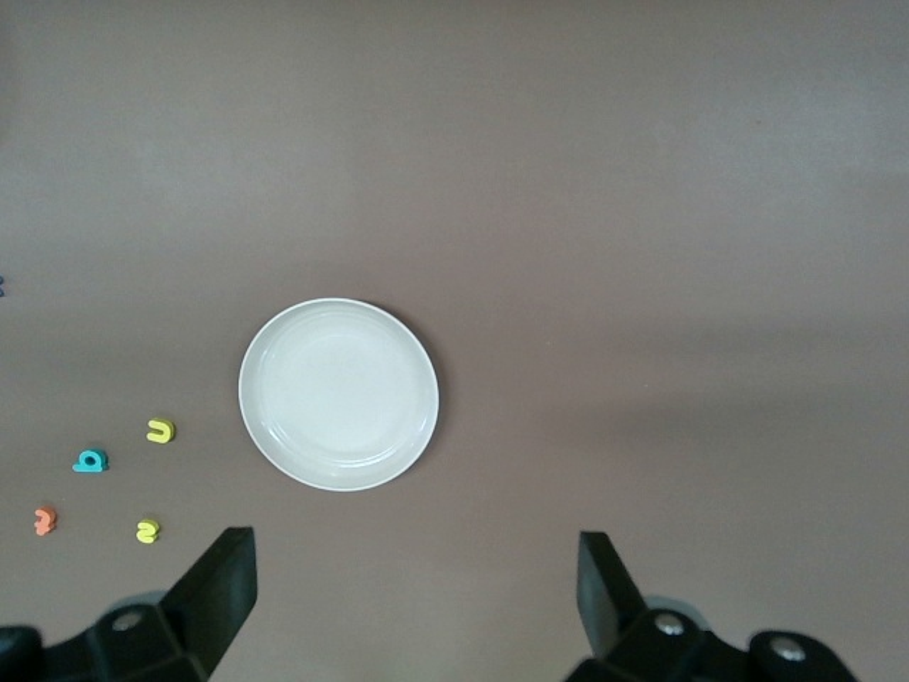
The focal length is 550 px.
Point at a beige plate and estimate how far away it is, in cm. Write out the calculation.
Location: (338, 392)
Edges: (239, 394), (438, 394)
Span in the image = 438 − 239 = 199 px
Physical span ≈ 19.9 cm
Distance from the camera = focal length × physical span / span in the image = 550 × 19.9 / 199 = 55.0 cm
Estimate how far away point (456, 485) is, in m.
0.584
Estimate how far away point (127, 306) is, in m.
0.556
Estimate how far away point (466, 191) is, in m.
0.520
